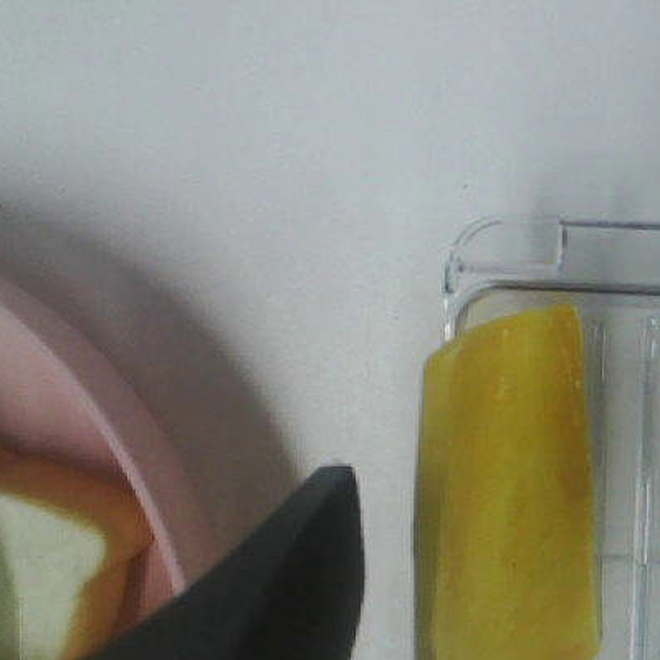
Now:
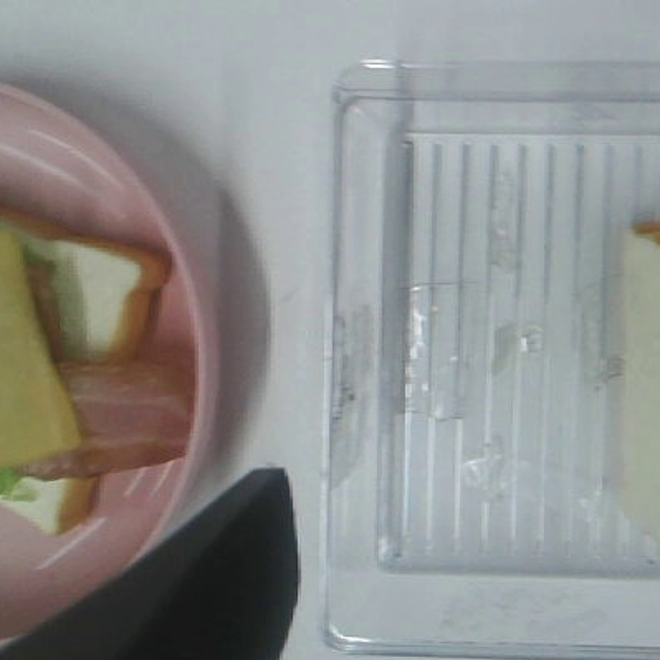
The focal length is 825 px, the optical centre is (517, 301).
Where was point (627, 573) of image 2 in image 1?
out of view
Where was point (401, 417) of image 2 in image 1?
out of view
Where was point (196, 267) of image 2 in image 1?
[202, 534]
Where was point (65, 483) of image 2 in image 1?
out of view
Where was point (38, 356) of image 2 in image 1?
out of view
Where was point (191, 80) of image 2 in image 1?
[211, 209]
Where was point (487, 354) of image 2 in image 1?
out of view
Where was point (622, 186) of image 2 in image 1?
out of view
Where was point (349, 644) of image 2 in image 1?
out of view
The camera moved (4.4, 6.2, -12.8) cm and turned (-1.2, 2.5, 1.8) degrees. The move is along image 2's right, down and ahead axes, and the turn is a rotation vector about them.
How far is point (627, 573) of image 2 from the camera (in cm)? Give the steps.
Match in image 1: out of view, so can't triangulate
Depth ≈ 32.6 cm
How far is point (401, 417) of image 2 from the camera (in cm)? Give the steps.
Match in image 1: out of view, so can't triangulate
Depth ≈ 32.5 cm
